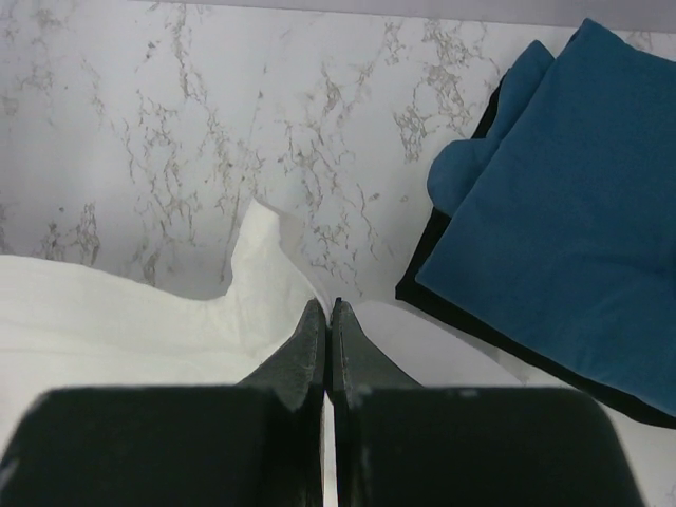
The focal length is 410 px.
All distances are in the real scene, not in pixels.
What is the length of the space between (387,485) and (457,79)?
0.39m

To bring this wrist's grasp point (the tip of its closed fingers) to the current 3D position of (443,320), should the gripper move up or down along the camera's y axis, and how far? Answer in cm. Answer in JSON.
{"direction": "down", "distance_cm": 3.1}

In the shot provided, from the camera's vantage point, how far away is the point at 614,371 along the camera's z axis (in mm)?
254

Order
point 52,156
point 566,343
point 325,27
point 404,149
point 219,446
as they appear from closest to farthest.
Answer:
point 219,446 < point 566,343 < point 404,149 < point 325,27 < point 52,156

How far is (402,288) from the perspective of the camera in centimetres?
32.8

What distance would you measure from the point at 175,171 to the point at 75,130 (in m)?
0.13

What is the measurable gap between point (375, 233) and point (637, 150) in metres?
0.20

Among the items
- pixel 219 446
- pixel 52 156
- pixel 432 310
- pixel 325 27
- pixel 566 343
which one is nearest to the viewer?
pixel 219 446

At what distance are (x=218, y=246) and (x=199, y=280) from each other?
35 millimetres

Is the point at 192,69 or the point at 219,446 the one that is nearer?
the point at 219,446

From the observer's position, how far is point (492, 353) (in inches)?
13.01

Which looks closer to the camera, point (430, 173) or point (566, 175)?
point (566, 175)

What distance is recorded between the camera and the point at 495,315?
0.897ft

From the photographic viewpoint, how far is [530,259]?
0.868 feet

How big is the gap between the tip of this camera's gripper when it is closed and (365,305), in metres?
0.20

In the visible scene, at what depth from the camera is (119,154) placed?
0.41 metres

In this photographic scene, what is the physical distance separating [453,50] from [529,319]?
0.817ft

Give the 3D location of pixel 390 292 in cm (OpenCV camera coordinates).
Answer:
(4.6, 3.2, 34.9)

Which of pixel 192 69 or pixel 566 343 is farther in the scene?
pixel 192 69

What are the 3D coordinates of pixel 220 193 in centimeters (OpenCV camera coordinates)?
(-10.8, -5.7, 38.6)

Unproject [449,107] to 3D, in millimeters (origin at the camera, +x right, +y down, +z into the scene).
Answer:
(100, -130, 362)

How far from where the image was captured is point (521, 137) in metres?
0.29

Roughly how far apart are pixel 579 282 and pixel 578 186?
0.222 ft

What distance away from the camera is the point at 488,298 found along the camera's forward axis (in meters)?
0.27

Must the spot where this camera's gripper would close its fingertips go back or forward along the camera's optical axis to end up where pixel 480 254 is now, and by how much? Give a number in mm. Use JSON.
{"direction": "forward", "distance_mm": 122}

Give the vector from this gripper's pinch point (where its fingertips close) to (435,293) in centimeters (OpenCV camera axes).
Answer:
(7.2, 0.7, 14.4)

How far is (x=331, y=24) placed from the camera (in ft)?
1.28
